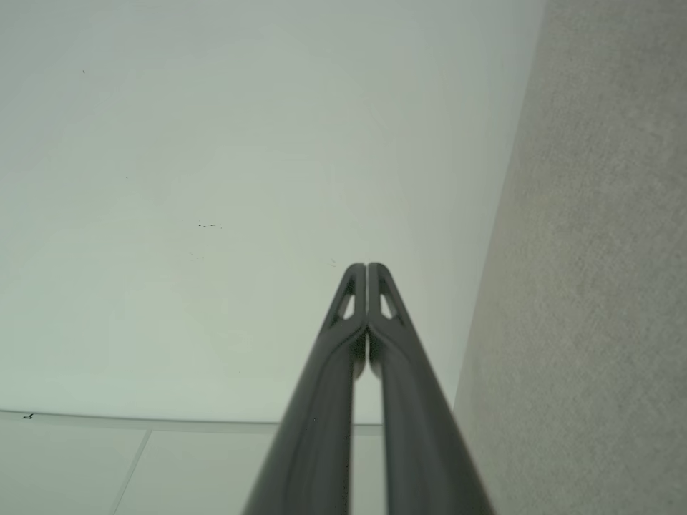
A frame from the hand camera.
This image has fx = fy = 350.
Relative to the camera, the point at (37, 126) sits at a depth of 529 mm.
Along the camera's viewing axis, the point at (644, 249) is 156 mm out.
Checking the point at (182, 117) against the point at (106, 234), the farther from the camera turns out to be the point at (106, 234).
The camera sees the point at (226, 414) at a depth of 827 mm.
The point at (640, 458) has a depth from the camera of 160 mm.
The distance from the camera to the point at (420, 224) comes out to 573 mm.
